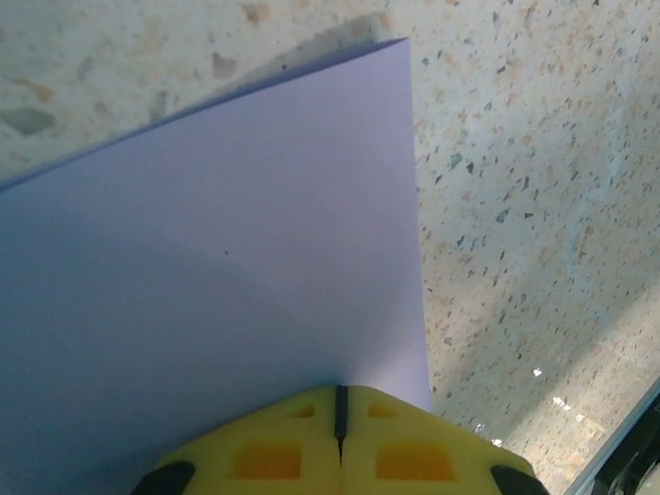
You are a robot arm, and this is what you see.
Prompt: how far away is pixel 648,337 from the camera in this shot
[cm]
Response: Pixel 648,337 appears at a camera distance of 25.7 cm.

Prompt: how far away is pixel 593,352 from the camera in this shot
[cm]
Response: Pixel 593,352 appears at a camera distance of 19.9 cm.

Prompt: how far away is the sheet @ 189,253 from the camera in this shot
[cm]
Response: The sheet @ 189,253 appears at a camera distance of 6.0 cm.

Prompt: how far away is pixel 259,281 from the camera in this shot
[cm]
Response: Pixel 259,281 appears at a camera distance of 6.9 cm.

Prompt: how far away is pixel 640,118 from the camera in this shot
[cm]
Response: Pixel 640,118 appears at a camera distance of 13.6 cm.

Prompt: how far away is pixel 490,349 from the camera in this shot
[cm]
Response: Pixel 490,349 appears at a camera distance of 13.3 cm.

